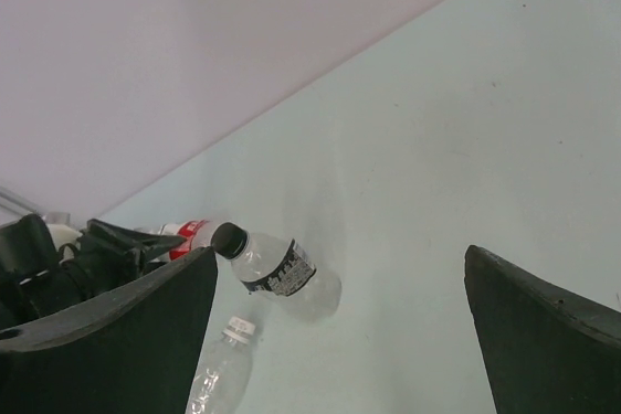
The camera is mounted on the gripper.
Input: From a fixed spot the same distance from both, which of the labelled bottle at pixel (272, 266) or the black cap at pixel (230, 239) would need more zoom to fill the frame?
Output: The black cap
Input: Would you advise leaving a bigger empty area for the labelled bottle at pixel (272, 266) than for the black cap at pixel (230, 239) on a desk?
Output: Yes
